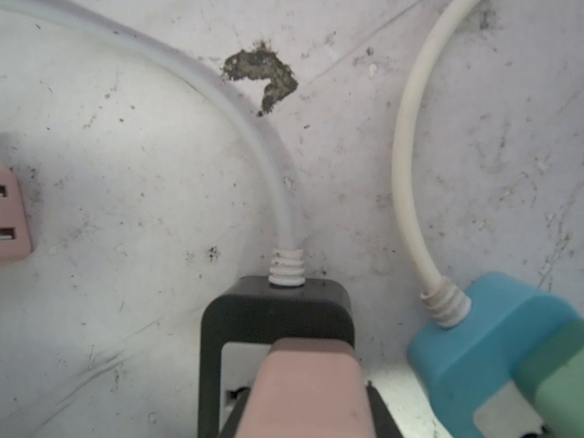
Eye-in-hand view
1. Can you tell me which is farther away, the spot at x=82, y=189 or the spot at x=501, y=242?
(a) the spot at x=501, y=242
(b) the spot at x=82, y=189
(b) the spot at x=82, y=189
2. Camera-wise, the spot at x=518, y=330 or the spot at x=385, y=319, which is closer?
(a) the spot at x=518, y=330
(b) the spot at x=385, y=319
(a) the spot at x=518, y=330
3. Find the real distance, not the image one, between the spot at x=82, y=189 and the spot at x=447, y=225.
(a) 6 in
(b) 9 in
(c) 3 in
(d) 4 in
(a) 6 in
